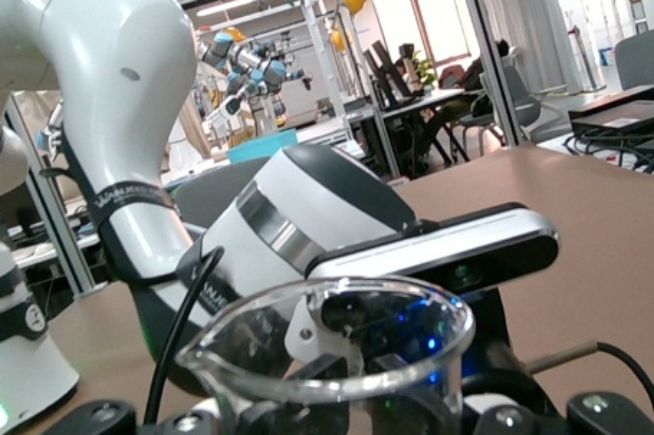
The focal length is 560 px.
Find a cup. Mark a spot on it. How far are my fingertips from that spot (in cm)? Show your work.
Where the fingertips would meet: pixel (363, 364), depth ≈ 16.4 cm
Cup: pixel (362, 349), depth ≈ 14.3 cm
Ahead = object depth − fingertip depth = 14.3 − 16.4 = -2.1 cm
Right of the fingertips ≈ 0.1 cm
Down from the fingertips ≈ -1.1 cm
Distance = √(ahead² + right² + down²) = √((-2.1)² + 0.1² + (-1.1)²) = 2.4 cm
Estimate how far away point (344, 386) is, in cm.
10.0
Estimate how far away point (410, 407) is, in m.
0.104
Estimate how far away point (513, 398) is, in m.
0.229
